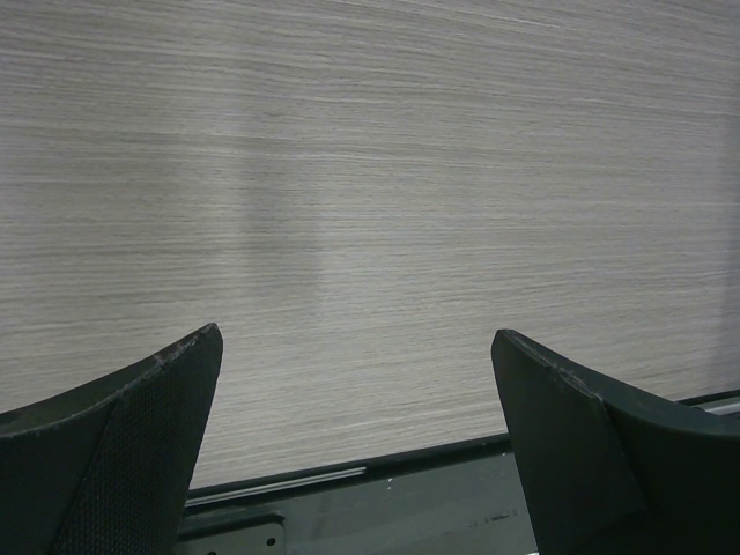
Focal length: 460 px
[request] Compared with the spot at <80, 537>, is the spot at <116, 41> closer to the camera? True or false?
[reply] false
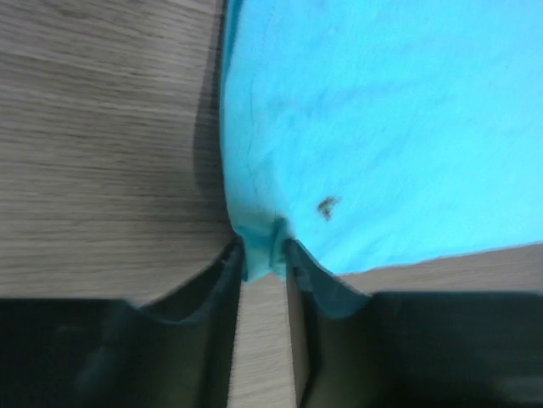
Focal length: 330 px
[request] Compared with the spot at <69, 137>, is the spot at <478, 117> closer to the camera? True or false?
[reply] false
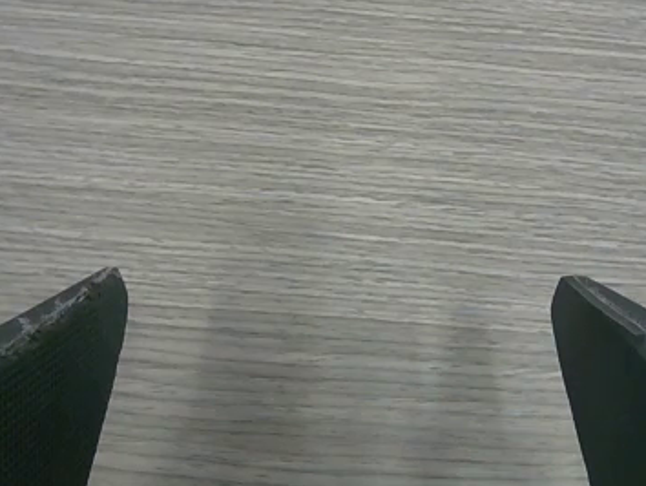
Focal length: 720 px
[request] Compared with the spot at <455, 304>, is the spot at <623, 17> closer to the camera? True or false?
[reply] false
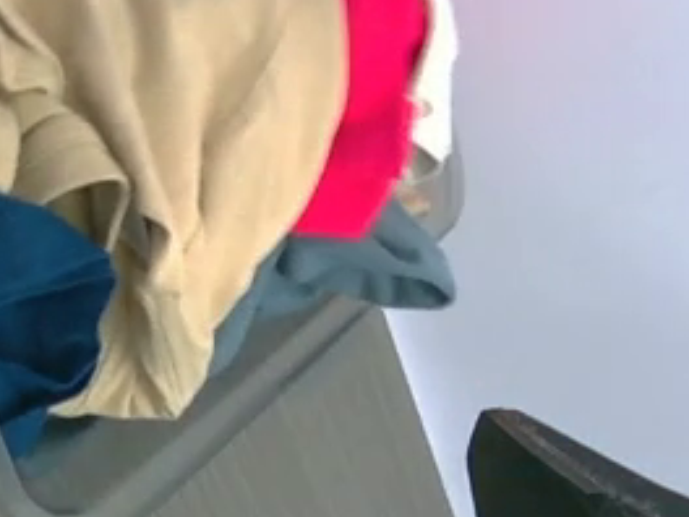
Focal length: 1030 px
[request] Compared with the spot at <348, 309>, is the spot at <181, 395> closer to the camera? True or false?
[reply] true
